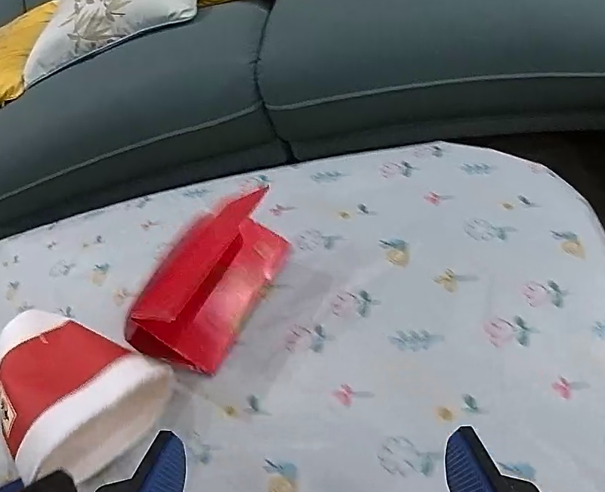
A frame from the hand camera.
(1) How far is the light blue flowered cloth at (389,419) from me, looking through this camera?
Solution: It's roughly 0.185 metres from the lens.
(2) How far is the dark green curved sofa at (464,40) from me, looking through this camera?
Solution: It's roughly 0.608 metres from the lens.
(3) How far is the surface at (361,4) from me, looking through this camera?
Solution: It's roughly 0.671 metres from the lens.
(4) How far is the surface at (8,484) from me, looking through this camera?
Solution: It's roughly 0.157 metres from the lens.
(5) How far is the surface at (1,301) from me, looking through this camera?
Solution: It's roughly 0.315 metres from the lens.
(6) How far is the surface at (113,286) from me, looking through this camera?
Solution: It's roughly 0.288 metres from the lens.
